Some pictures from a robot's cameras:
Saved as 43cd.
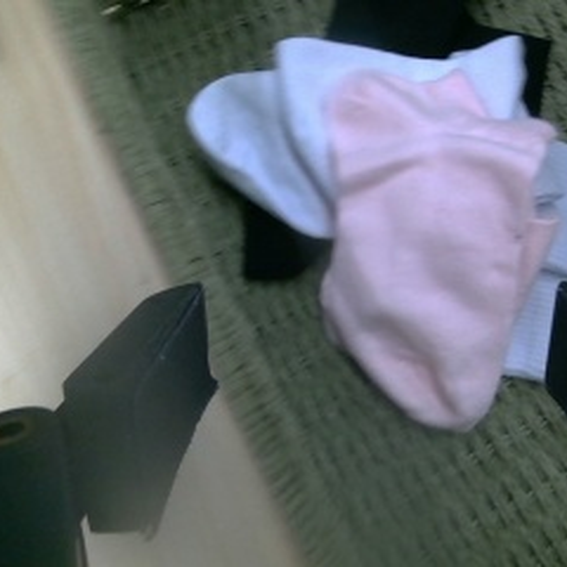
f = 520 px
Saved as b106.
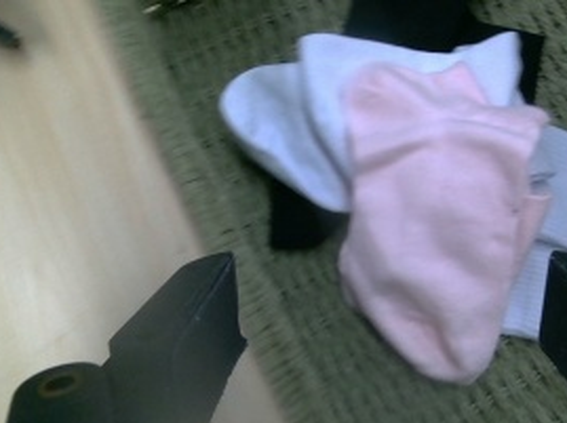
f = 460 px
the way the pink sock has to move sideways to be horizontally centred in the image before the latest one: left.
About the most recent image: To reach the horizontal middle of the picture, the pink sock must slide left.
